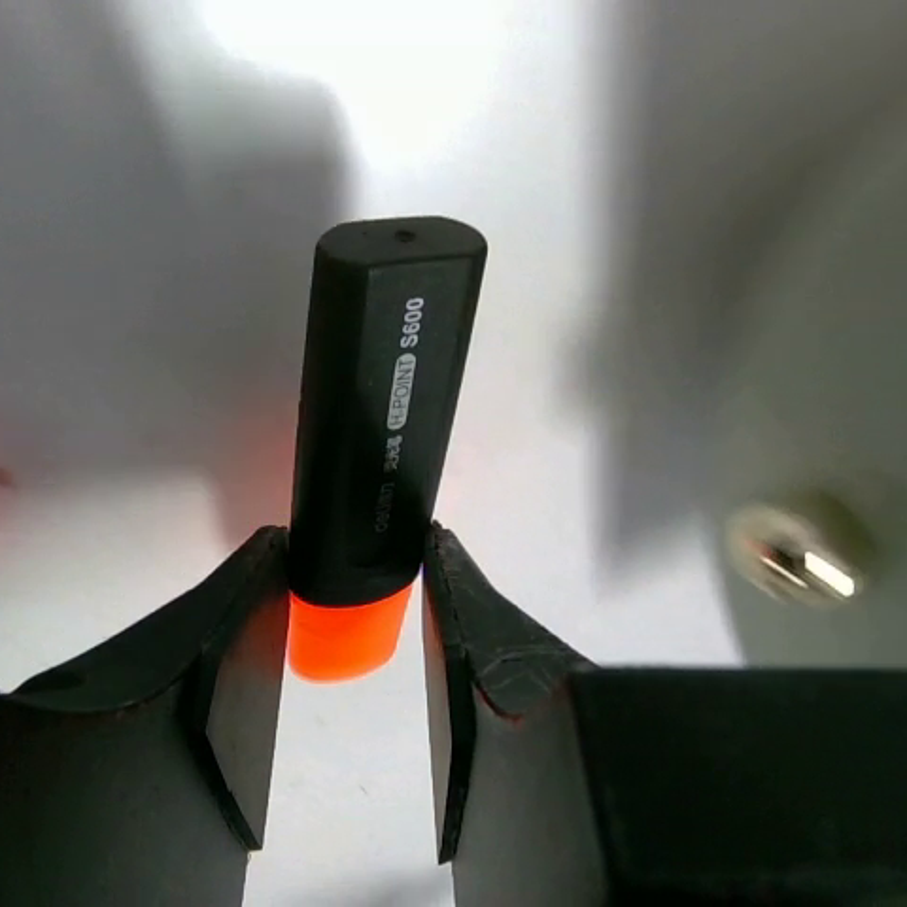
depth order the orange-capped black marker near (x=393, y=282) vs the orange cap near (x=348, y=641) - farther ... orange cap
